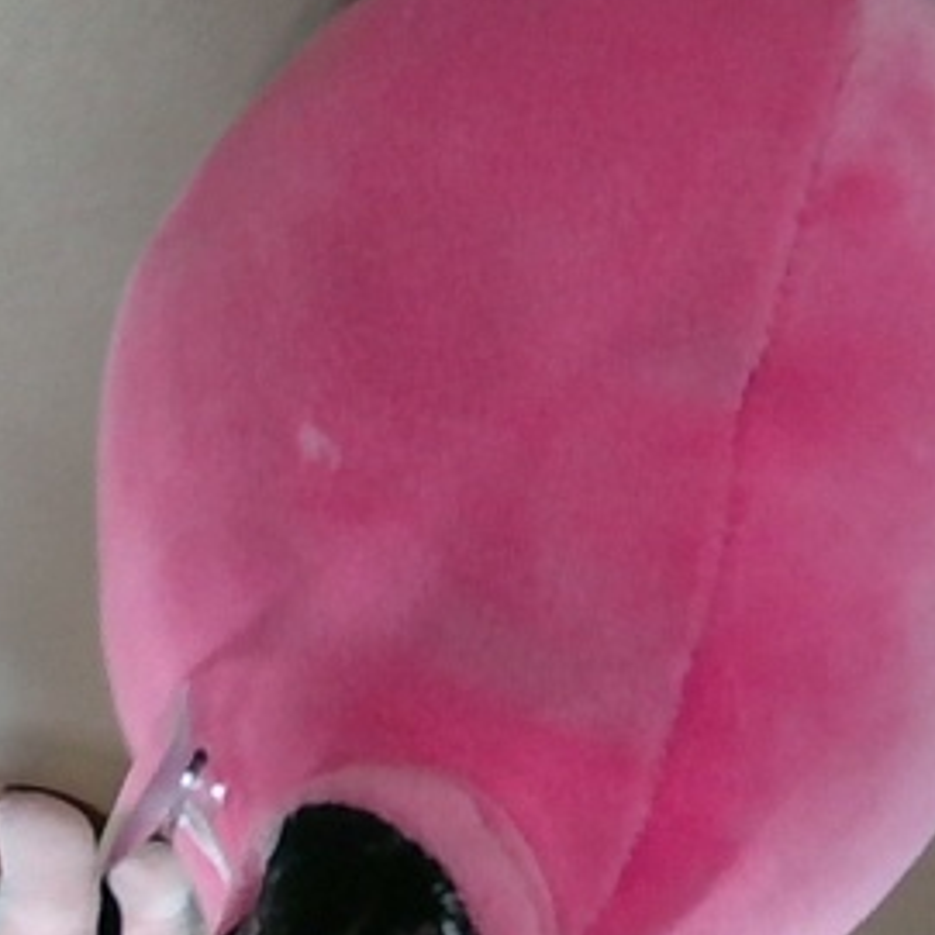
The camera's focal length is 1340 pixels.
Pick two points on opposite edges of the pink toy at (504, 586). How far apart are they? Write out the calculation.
Physical span: about 12.8 cm
Edge pixels: (150, 250), (858, 922)
Span in pixels = sqrt((858 - 150)^2 + (922 - 250)^2) = 976 px
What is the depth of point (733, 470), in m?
0.147
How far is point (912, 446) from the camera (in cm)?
15.3
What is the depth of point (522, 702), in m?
0.147
